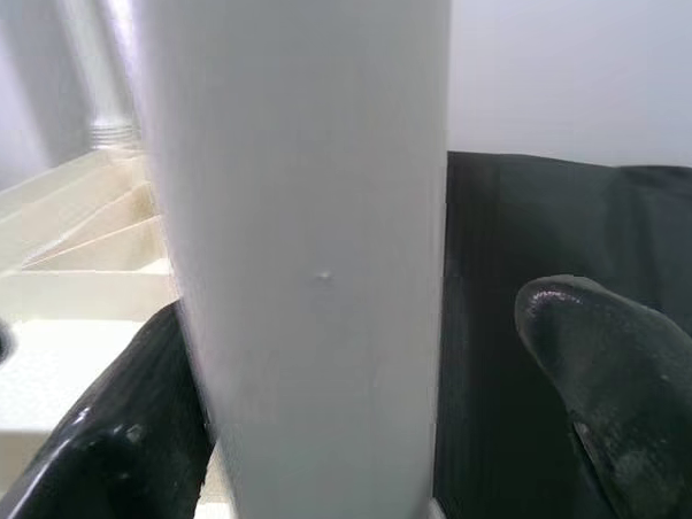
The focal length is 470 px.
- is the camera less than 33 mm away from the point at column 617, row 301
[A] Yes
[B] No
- B
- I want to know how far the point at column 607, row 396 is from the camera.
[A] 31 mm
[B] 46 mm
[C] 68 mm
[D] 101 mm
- C
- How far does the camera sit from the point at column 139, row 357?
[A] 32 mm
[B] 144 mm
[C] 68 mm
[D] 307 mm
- C
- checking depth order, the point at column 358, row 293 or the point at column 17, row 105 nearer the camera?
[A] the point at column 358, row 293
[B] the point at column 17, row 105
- A
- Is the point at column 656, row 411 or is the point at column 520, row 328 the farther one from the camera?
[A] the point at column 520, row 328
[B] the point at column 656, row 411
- A
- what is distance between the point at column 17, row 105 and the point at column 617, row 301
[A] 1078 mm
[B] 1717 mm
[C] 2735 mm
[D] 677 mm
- D
